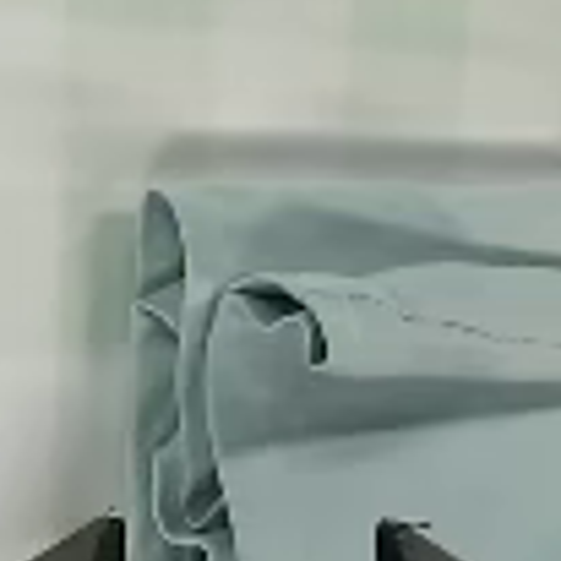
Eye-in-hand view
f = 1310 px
Depth estimate for pixel (x=307, y=78), please. Tell me briefly. The depth is 13.1 in.
Can you tell if pixel (x=280, y=373) is more than 30 in away from the camera? No.
Is pixel (x=127, y=133) in excess of 5 in from the lens? Yes.
Distance of pixel (x=280, y=373) relative to pixel (x=138, y=209)? Tell me briefly. Close to 2.3 in.
9 in — is pixel (x=68, y=166) closer than that to the camera? No.
So how far away from us is pixel (x=138, y=209) in this picture? Tell me briefly. 12.4 in, roughly.
Depth to pixel (x=465, y=520), please. Tell me briefly. 14.7 in, roughly.
In this picture, how far from the camera is pixel (x=449, y=40)? Tell me briefly. 14.0 in.
